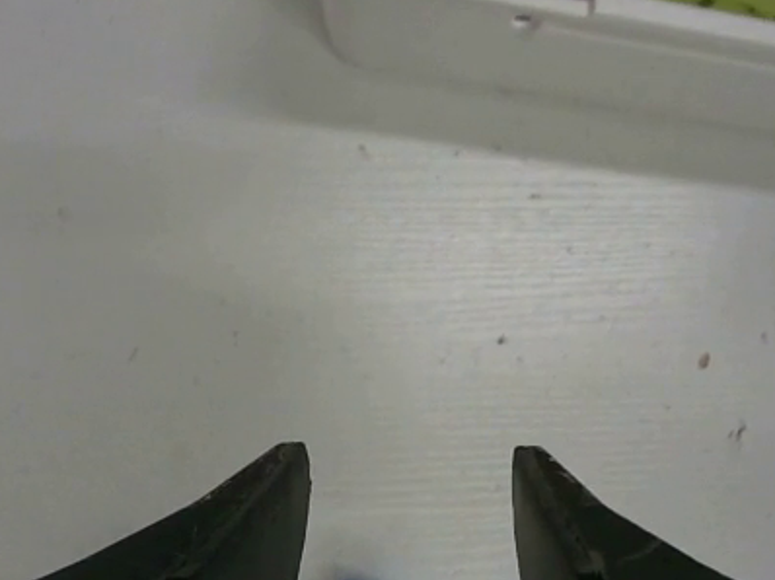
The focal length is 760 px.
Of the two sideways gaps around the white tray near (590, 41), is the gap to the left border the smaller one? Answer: no
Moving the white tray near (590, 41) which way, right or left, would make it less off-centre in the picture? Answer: left
